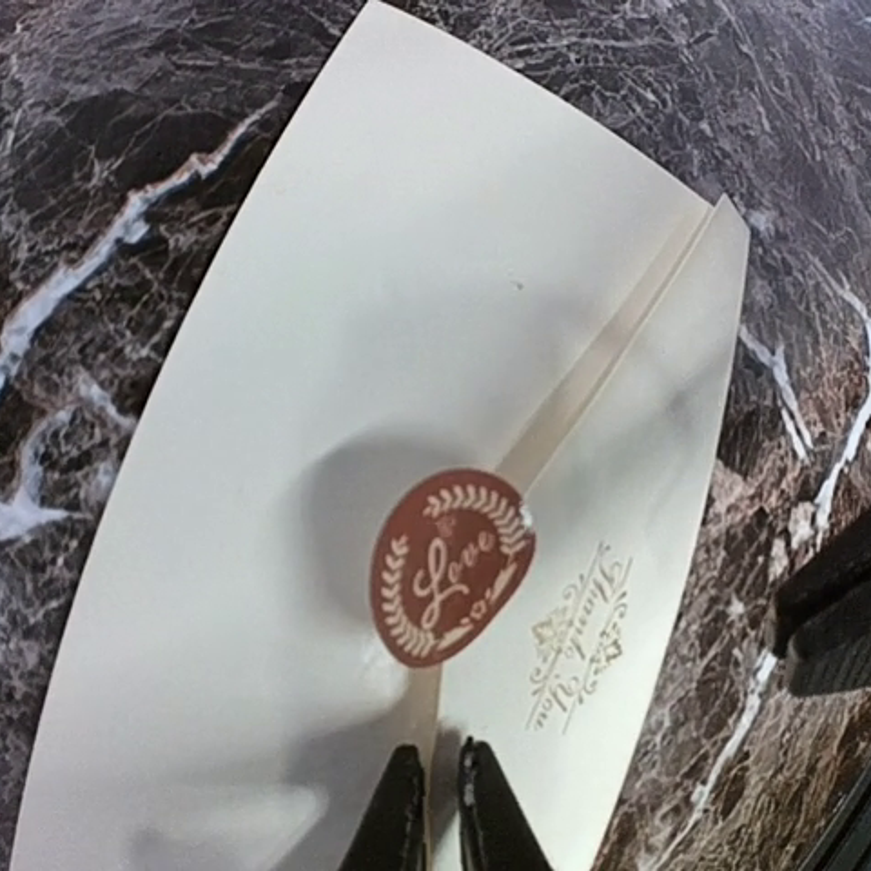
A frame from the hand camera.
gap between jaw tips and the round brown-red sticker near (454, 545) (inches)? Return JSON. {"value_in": 1.5}
